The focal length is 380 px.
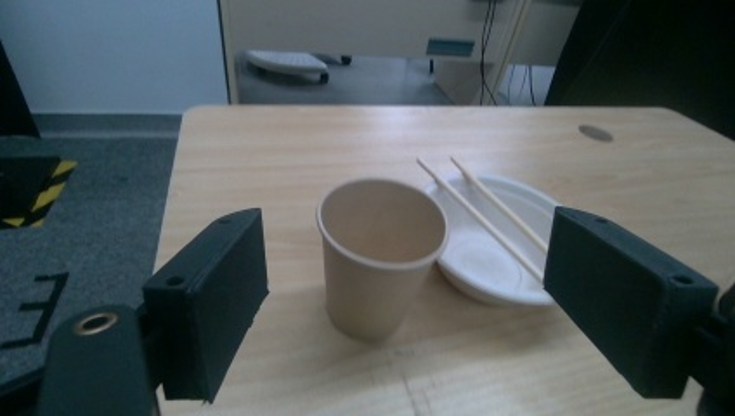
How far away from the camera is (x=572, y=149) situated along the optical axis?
487 mm

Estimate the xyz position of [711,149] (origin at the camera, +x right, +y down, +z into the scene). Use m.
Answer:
(0.513, -0.085, 0.553)

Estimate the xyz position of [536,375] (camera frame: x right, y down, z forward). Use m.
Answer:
(0.108, 0.107, 0.236)

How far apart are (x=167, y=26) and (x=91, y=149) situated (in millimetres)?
500

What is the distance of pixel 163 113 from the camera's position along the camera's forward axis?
4.569 feet

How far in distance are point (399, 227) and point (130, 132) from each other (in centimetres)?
149.0

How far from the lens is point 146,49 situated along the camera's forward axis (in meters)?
1.242

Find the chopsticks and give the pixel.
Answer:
(481, 215)

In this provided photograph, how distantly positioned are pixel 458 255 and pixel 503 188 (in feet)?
0.234

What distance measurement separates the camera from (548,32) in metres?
1.612

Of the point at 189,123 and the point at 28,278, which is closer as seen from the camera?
the point at 189,123

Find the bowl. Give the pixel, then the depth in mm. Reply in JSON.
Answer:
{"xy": [498, 248], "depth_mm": 314}

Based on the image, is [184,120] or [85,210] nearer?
[184,120]

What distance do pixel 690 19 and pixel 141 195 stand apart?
1.903 m

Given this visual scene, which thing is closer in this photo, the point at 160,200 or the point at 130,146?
the point at 160,200

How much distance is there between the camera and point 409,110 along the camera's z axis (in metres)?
0.509

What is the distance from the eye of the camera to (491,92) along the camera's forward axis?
1.738 meters

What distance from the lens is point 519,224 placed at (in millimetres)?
279

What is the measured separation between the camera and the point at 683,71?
1304 mm

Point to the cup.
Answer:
[382,253]
